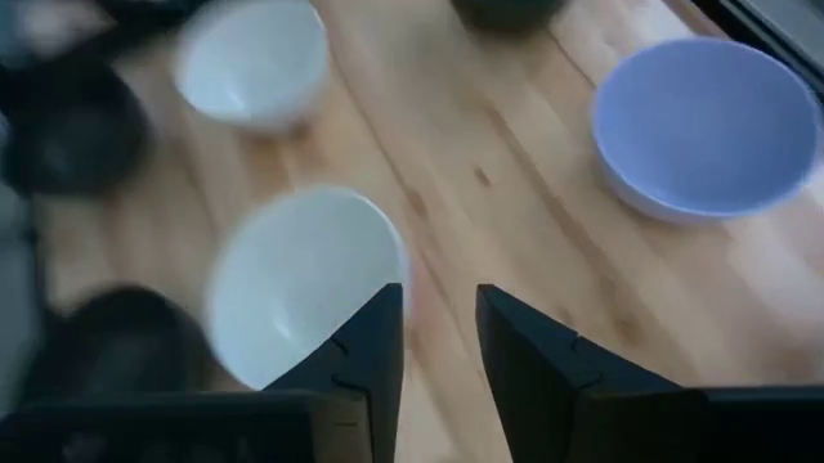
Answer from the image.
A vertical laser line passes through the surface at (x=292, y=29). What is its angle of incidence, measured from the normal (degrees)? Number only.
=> 58
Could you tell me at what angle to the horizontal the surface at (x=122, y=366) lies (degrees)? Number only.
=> 38
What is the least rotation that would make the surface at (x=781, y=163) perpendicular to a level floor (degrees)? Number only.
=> 26
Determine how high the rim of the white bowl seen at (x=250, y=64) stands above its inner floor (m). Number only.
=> 0.067
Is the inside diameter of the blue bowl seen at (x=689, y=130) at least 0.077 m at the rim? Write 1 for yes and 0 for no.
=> 1
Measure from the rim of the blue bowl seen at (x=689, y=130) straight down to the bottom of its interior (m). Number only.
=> 0.064
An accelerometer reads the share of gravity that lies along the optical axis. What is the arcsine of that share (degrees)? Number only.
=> 68
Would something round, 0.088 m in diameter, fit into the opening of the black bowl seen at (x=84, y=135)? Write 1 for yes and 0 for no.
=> 1
